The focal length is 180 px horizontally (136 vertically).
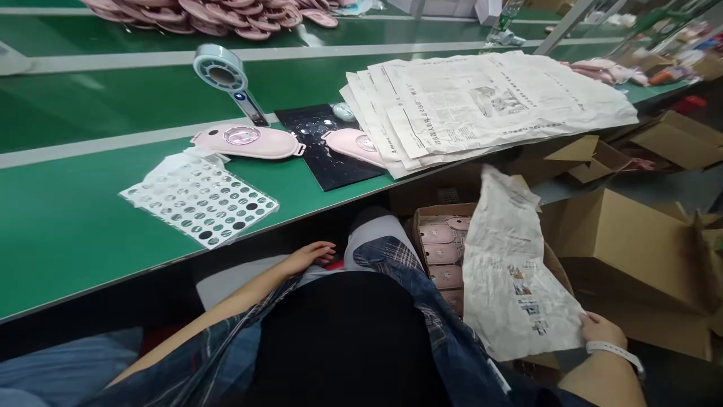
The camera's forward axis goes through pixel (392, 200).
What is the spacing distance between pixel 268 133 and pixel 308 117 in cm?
11.8

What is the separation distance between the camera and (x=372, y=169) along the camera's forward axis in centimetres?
36.8

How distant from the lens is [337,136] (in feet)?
1.190

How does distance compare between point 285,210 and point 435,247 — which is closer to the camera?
point 285,210

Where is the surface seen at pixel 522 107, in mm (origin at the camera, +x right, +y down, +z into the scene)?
(283, -270, 383)

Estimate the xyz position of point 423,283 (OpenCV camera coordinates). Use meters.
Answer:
(0.056, 0.198, 0.325)

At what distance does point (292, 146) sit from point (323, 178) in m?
0.110

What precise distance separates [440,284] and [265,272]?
529mm

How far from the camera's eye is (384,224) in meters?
0.514

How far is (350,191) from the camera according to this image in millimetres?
347

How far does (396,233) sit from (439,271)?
299 mm

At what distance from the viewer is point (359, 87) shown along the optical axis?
1.382 ft

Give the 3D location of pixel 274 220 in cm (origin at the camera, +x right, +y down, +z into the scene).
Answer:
(-20.4, 4.3, 30.3)

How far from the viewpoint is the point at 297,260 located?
0.382 m

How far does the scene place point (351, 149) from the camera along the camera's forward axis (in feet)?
1.146

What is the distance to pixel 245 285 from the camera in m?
0.323

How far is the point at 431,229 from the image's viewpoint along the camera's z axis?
701 millimetres

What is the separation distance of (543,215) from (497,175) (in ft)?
3.657

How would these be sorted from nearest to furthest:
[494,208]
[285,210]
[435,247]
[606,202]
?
[285,210]
[494,208]
[435,247]
[606,202]

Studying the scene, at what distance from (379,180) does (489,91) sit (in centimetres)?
37.7

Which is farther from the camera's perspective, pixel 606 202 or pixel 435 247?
pixel 606 202

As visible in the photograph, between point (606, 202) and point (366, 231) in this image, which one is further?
point (606, 202)

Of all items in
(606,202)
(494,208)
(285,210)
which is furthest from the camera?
(606,202)
